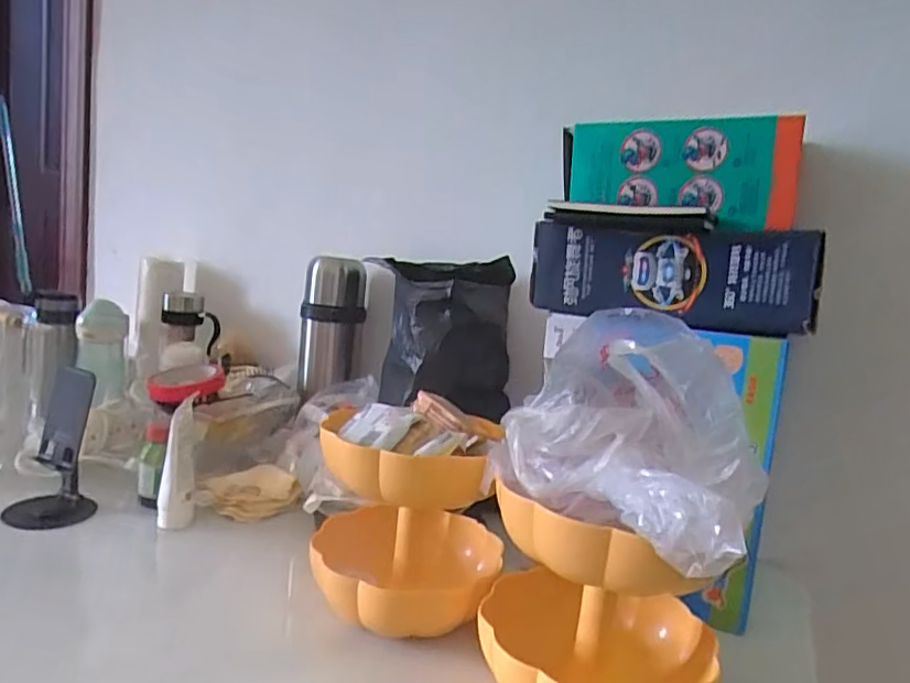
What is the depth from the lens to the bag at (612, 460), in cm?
44.3
